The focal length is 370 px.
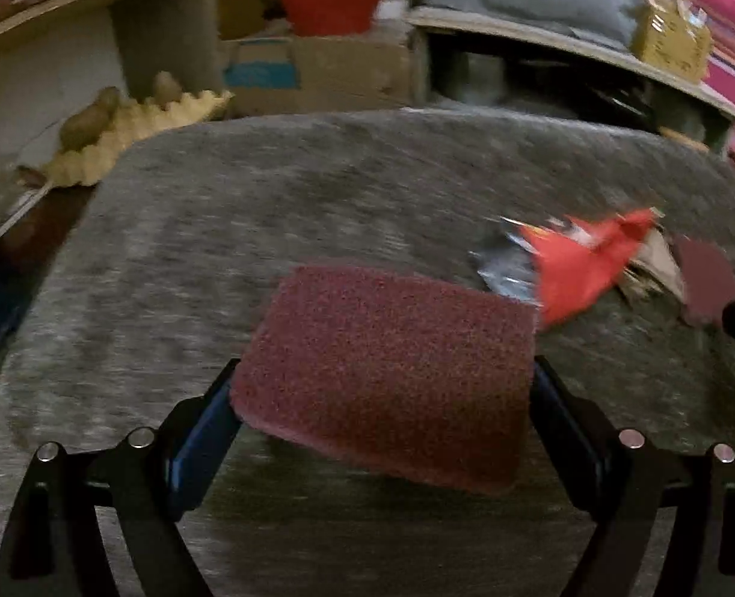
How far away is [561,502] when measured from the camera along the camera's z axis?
0.118 m

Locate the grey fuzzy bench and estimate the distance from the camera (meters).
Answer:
(264, 205), 0.231 meters

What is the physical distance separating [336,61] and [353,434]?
0.597 m

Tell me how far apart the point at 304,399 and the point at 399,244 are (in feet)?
0.433

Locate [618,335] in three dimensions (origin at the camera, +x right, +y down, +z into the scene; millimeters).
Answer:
(132, 22, 164)

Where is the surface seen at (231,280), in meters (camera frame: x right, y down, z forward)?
(-0.074, -0.009, 0.194)

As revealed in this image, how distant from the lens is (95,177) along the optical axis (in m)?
0.426

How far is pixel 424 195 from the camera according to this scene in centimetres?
23.7

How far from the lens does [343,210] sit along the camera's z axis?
0.747 feet

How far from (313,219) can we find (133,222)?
0.453ft

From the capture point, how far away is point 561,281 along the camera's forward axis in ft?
0.485

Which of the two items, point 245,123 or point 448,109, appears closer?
point 245,123

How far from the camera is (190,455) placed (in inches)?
2.89

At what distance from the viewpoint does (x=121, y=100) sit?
1.906 feet

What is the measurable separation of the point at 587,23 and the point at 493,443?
81.6 cm

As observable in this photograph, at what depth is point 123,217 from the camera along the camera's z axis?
0.233 metres

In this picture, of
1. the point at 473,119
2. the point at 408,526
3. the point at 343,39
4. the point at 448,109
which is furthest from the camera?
the point at 448,109

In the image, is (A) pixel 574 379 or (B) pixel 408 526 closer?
(B) pixel 408 526
